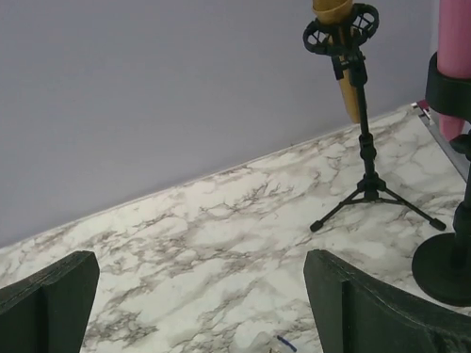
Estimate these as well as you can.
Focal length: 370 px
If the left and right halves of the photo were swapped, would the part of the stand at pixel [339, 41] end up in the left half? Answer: yes
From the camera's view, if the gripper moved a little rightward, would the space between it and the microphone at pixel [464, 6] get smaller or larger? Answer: smaller
